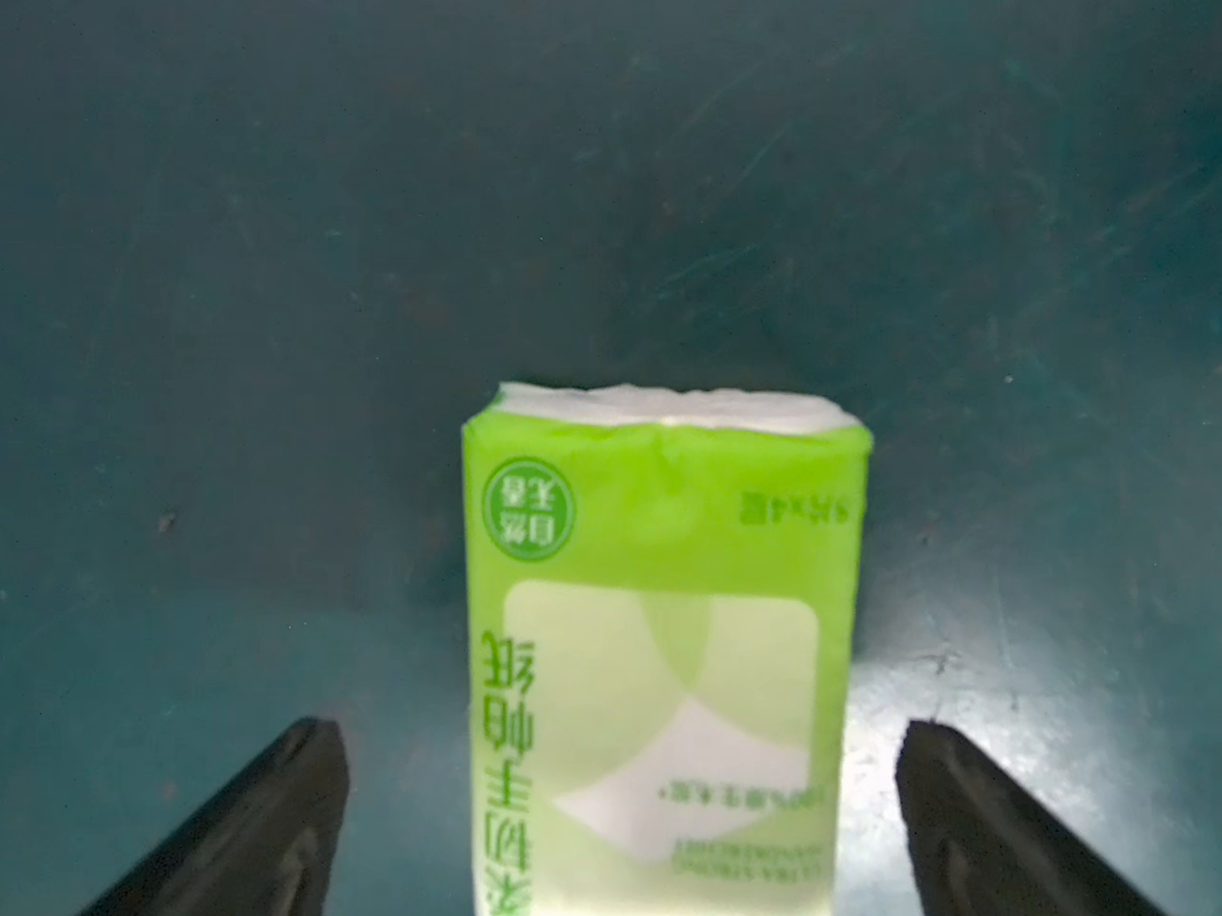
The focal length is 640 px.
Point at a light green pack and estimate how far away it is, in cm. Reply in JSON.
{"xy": [661, 510], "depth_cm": 7.7}
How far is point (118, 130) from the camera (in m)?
0.105
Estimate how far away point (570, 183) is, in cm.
10.0
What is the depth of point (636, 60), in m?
0.096
